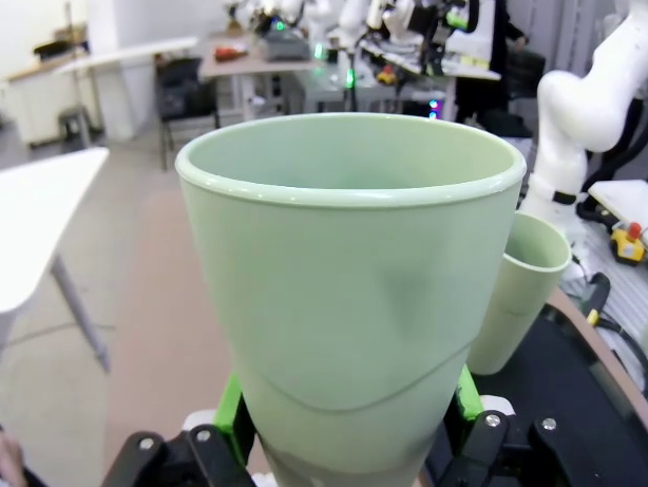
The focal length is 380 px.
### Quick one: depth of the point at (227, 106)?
353.7 cm

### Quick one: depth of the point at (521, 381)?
36.3 cm

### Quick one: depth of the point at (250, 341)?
7.6 cm

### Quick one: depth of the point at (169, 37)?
376.5 cm

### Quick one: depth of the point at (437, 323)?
6.9 cm

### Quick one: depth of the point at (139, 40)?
322.3 cm

